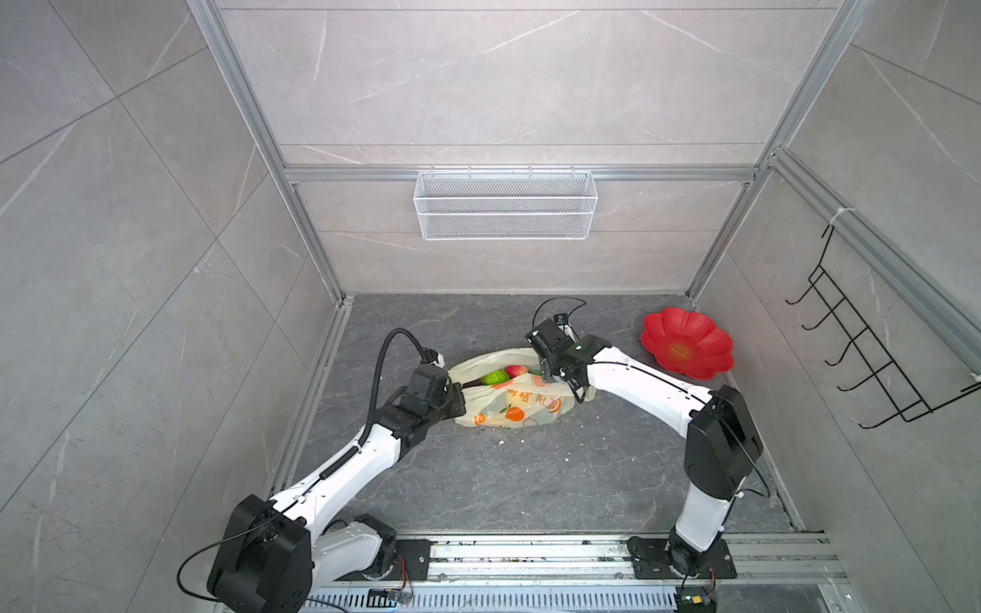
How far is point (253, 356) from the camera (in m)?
0.861
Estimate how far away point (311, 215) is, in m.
1.046
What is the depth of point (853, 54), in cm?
72.2
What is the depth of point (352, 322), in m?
1.165
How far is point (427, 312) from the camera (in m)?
1.186
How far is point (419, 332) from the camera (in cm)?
113.5
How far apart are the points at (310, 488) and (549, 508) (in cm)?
53.5
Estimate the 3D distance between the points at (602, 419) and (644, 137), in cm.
69.4
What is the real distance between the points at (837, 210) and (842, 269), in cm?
12.2
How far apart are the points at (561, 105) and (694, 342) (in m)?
0.755
